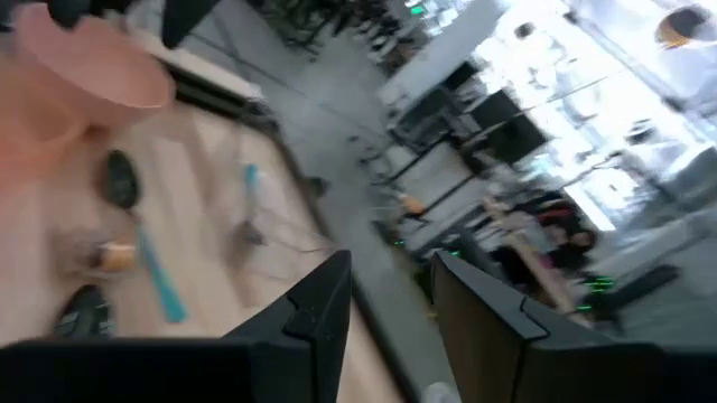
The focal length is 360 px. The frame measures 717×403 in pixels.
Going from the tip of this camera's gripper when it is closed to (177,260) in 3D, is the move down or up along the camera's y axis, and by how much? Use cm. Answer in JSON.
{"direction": "down", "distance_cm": 4.4}

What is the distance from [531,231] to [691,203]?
148.3 centimetres

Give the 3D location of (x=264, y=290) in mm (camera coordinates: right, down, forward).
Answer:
(-123, 113, 476)

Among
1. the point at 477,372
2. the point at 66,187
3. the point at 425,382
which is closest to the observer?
the point at 477,372

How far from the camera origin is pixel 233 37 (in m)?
3.52

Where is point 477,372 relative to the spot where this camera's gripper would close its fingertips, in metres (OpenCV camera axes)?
(0.014, 0.017, -0.034)

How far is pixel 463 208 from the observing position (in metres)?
3.58

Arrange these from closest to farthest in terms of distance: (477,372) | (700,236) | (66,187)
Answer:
(477,372), (66,187), (700,236)

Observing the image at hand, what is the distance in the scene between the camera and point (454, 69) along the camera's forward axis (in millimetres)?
4399

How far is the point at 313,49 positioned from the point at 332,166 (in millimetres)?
2322

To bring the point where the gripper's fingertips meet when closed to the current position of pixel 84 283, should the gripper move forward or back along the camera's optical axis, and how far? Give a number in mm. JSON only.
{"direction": "forward", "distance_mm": 208}

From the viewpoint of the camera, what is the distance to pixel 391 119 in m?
4.05

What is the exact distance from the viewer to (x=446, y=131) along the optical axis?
367.1 centimetres

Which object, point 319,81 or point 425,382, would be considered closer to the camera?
point 425,382

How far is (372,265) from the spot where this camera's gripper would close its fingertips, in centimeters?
268.2

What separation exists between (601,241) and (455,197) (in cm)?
137.7

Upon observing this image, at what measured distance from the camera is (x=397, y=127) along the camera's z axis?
12.822ft

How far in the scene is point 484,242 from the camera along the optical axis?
3.29 meters

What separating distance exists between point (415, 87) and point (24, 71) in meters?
4.43

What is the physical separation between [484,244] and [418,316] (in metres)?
0.97

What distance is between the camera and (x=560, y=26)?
3.86 meters

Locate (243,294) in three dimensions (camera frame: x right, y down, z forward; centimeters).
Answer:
(-14.1, 11.1, 44.5)

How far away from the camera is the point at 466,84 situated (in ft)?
13.96

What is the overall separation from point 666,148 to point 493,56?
1.95 meters

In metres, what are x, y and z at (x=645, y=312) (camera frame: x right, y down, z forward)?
(2.582, 0.978, 3.249)

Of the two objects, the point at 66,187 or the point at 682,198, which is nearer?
the point at 66,187

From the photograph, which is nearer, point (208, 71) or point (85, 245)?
point (85, 245)
